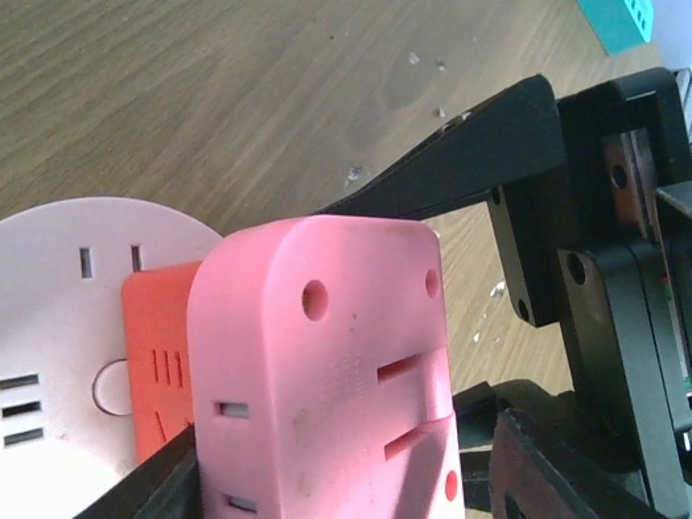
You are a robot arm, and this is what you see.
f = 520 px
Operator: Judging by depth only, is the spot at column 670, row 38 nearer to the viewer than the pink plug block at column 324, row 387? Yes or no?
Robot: no
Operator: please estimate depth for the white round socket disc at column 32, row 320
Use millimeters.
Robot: The camera is 124 millimeters from the white round socket disc at column 32, row 320.
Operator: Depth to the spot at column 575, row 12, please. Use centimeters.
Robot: The depth is 40.0 centimeters.
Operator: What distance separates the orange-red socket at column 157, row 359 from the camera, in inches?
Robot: The depth is 4.9 inches.
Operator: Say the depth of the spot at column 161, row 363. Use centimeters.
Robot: 12.3 centimeters, roughly.
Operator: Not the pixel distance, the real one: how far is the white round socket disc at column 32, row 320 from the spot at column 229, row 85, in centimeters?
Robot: Looks like 11.2 centimeters.
